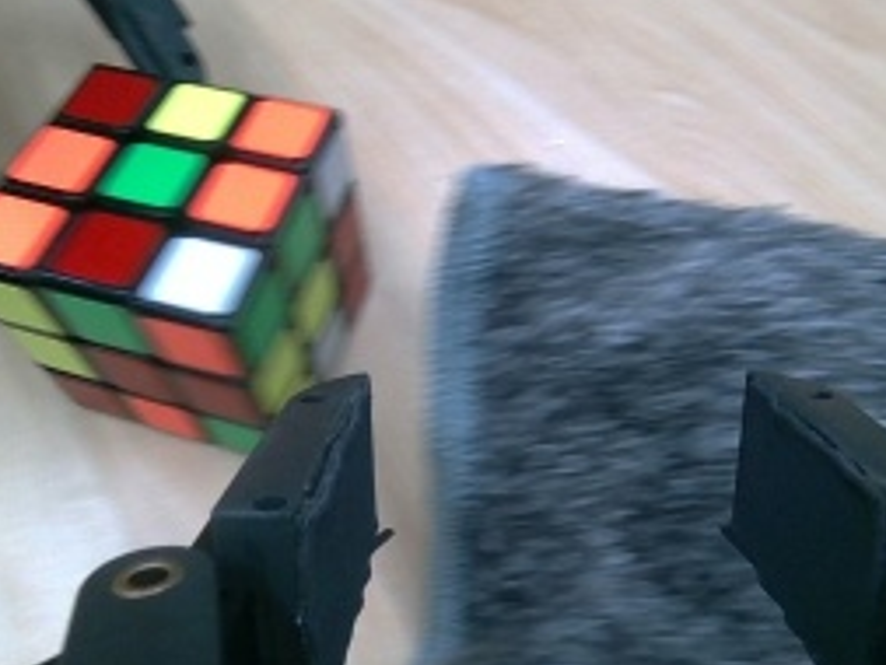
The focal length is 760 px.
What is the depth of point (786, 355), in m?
0.148
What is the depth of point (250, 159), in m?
0.145
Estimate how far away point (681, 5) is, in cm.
27.1
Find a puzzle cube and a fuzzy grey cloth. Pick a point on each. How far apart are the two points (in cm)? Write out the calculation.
Puzzle cube: pixel (155, 250), depth ≈ 13.4 cm
Fuzzy grey cloth: pixel (639, 610), depth ≈ 14.2 cm
Gap in the image plane ≈ 10.9 cm
Depth gap = 14.2 - 13.4 = 0.8 cm
Straight-line distance = sqrt(gap in the image plane^2 + depth gap^2) = sqrt(10.9^2 + 0.8^2) = 10.9 cm
